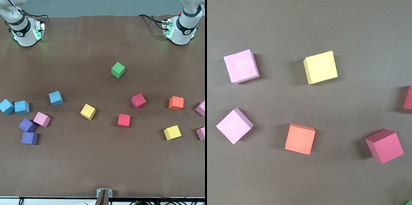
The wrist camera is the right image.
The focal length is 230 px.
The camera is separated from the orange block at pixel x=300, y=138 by 54.9 centimetres.
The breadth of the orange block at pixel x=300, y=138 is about 6.4 centimetres.
